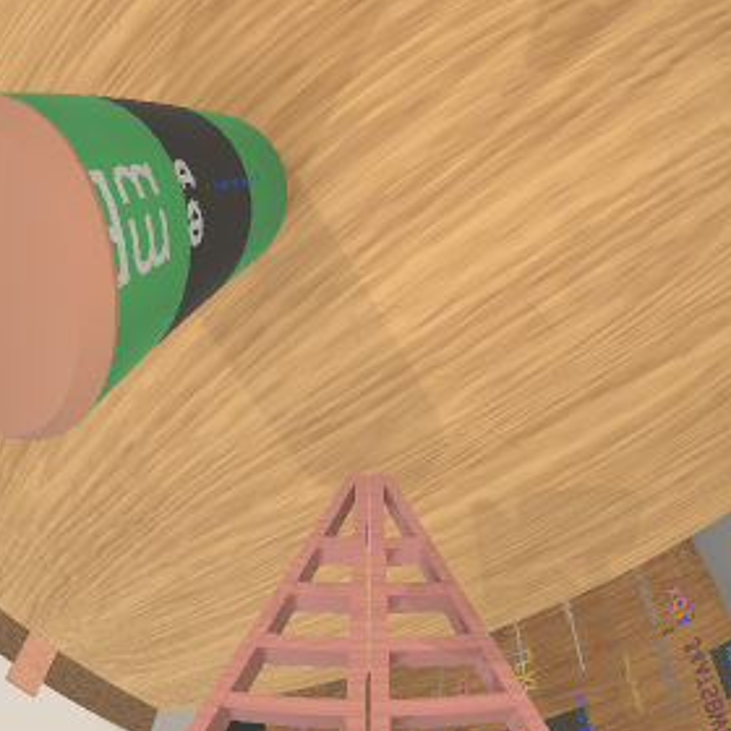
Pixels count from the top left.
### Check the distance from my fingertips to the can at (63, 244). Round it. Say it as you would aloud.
eight centimetres

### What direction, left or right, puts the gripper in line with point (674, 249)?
right

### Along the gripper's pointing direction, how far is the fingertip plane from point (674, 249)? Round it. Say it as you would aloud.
nine centimetres

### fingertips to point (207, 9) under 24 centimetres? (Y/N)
Y

